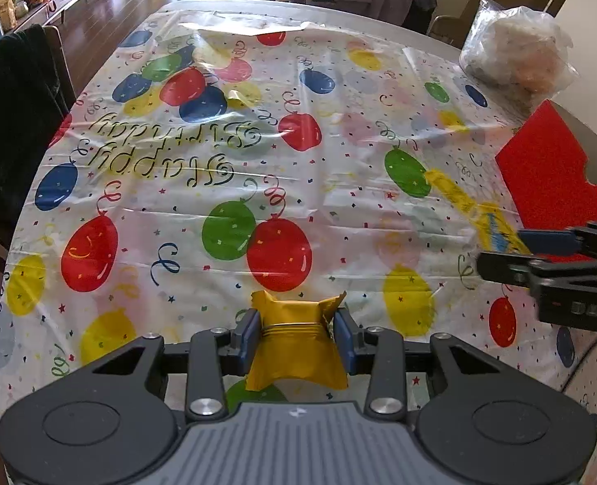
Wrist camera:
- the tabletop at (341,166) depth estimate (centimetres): 24.4
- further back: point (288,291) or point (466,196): point (466,196)
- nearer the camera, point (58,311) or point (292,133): point (58,311)
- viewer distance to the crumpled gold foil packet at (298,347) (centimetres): 14.3
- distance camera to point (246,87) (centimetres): 27.2
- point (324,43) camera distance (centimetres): 35.1
